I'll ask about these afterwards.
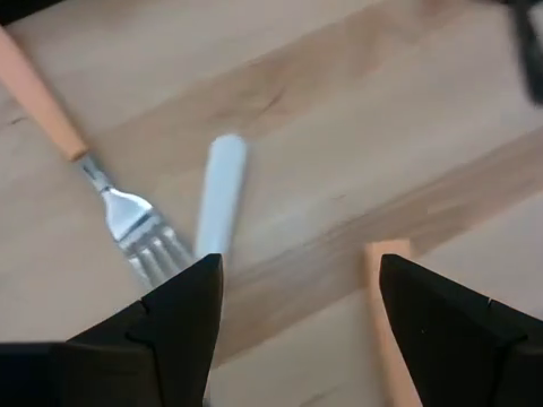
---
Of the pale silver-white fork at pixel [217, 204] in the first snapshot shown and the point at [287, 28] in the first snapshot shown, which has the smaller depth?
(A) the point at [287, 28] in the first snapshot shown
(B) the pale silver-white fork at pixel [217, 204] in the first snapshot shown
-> B
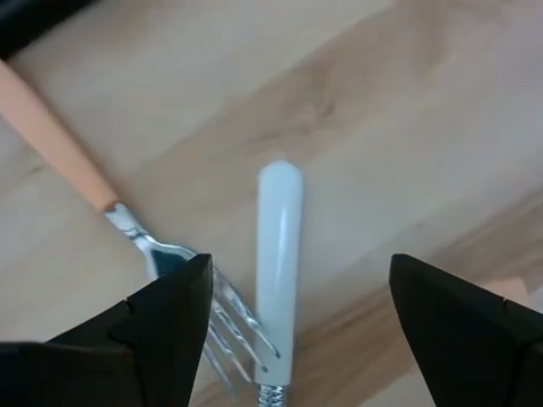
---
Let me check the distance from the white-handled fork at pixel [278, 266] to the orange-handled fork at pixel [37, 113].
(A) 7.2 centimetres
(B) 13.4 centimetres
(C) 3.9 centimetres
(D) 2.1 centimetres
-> B
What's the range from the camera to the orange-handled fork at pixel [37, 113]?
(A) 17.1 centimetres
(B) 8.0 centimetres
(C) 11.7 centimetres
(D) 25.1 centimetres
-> A
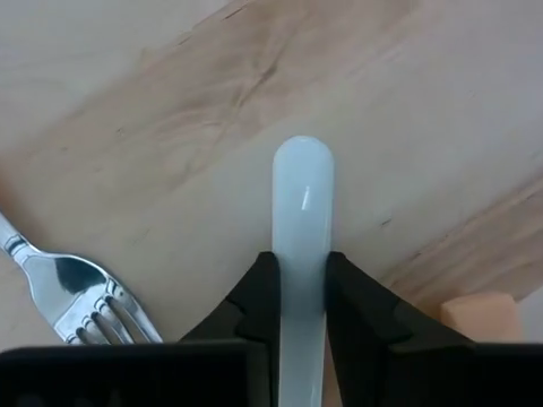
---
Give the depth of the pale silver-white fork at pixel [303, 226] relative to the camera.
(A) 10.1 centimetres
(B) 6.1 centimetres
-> A
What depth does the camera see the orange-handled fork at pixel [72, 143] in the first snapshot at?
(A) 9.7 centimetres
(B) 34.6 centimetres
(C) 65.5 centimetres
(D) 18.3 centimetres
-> D
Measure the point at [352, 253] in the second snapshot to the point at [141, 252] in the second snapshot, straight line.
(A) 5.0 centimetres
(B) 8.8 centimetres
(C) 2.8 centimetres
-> B
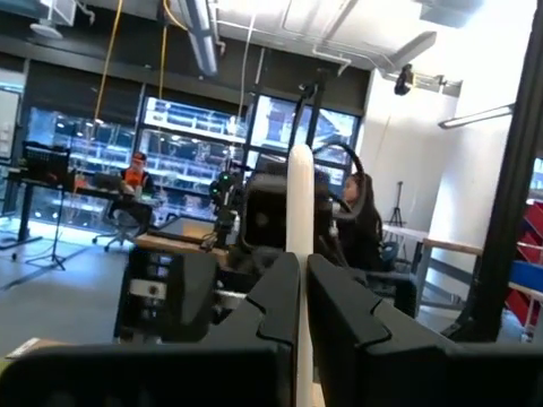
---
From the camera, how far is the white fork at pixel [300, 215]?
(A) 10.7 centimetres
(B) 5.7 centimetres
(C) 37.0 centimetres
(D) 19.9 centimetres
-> A
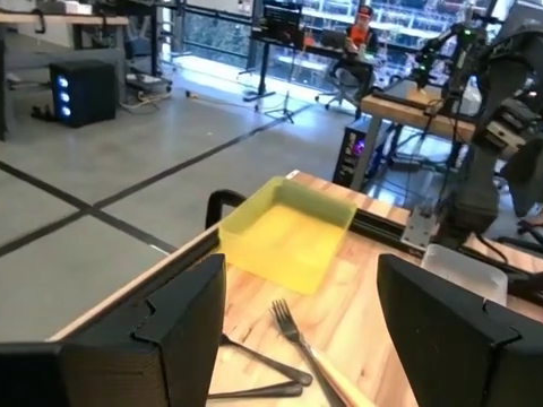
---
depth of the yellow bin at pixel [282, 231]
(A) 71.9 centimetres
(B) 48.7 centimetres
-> A
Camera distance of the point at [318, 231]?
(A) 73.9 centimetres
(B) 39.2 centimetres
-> A
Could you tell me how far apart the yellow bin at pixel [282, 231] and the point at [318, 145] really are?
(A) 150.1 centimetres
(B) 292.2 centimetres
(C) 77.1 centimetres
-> B
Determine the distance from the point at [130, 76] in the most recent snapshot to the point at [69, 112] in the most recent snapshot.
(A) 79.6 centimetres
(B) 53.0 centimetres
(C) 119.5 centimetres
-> C
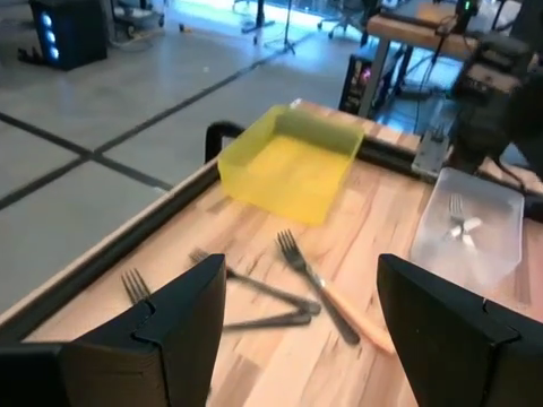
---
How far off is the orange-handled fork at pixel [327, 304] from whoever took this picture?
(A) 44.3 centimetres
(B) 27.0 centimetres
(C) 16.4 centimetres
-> A
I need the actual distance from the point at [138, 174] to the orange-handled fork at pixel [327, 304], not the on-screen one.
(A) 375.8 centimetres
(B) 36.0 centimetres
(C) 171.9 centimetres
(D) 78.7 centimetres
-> C
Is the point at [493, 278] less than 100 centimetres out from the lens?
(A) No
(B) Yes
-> B
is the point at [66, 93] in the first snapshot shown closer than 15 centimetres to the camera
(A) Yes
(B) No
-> B
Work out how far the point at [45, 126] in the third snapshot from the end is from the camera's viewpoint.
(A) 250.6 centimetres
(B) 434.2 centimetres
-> B
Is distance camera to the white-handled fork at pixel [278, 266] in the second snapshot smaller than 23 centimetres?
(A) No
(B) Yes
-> B
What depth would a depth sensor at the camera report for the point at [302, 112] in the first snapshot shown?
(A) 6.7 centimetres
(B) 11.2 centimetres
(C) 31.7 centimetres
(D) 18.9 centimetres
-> D
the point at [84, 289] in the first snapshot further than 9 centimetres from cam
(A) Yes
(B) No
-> A
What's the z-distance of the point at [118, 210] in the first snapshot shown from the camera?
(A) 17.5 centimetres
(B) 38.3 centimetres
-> A
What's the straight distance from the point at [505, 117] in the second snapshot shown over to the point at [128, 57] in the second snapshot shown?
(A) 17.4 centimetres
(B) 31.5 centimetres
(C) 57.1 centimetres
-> A
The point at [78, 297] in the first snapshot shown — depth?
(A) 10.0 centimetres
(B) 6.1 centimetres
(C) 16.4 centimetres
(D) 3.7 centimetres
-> C
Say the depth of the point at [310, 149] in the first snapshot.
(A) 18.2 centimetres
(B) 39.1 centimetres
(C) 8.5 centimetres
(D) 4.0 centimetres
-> A
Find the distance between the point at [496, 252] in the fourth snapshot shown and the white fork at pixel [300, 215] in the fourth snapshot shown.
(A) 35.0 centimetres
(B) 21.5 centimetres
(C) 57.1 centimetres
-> C
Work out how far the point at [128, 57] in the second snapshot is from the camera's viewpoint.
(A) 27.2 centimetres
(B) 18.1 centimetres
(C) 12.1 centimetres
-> B
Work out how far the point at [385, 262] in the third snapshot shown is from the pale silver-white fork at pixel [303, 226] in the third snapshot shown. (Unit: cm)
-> 2.5 centimetres
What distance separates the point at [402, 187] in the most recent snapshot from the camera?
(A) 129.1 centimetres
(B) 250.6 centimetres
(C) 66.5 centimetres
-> C
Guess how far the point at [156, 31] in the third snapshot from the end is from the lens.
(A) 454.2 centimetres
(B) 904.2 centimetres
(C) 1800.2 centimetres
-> A
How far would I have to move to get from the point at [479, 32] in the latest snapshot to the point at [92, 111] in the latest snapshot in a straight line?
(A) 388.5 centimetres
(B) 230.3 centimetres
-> B
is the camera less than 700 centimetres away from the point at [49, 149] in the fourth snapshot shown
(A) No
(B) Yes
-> B
